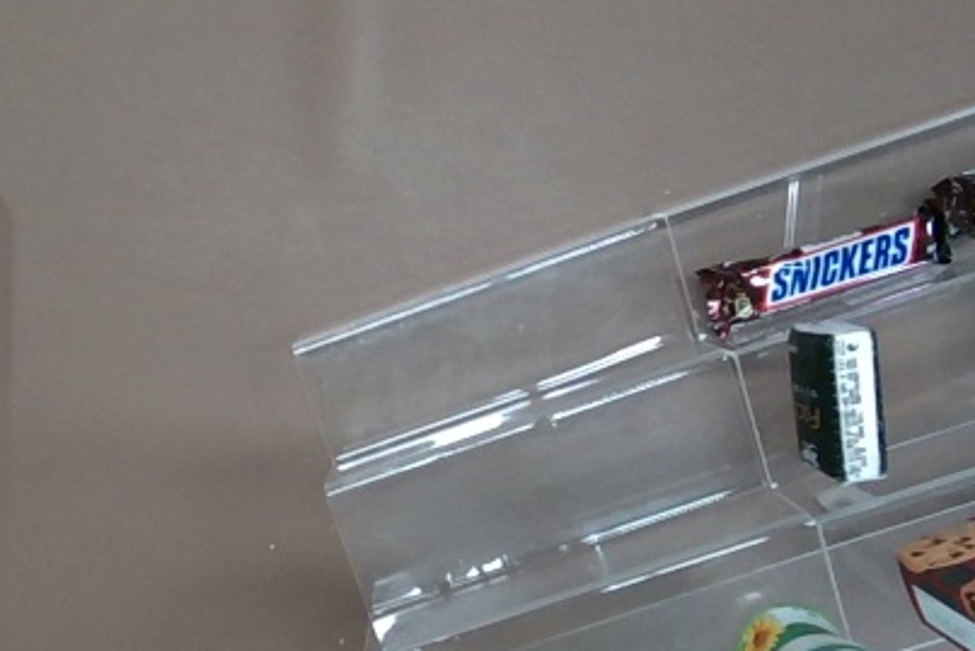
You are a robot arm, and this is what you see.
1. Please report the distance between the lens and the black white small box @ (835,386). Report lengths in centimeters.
45.2 cm
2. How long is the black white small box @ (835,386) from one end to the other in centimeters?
7.7 cm
